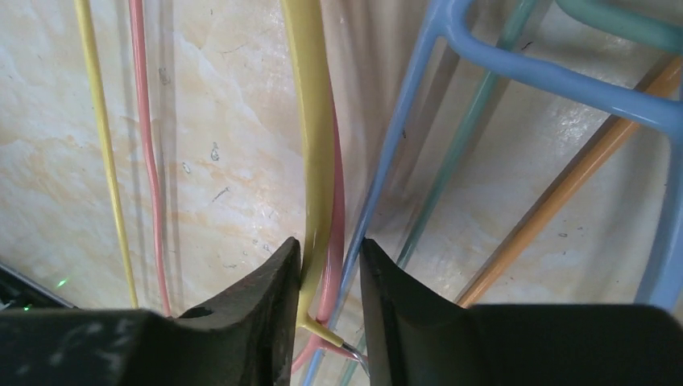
(1) I'd like the distance from the camera to the surface at (592,104).
Solution: 8.9cm
(2) Please give distance of the surface at (175,245) from the surface at (97,77).
Solution: 10.9cm
(3) More than 9.2cm between the camera and the surface at (175,245)?
Solution: yes
(4) How far away from the viewer does the surface at (516,169) sit?
Solution: 11.3cm
(5) What's farther from the viewpoint: the surface at (658,30) or the surface at (666,271)?
Solution: the surface at (666,271)
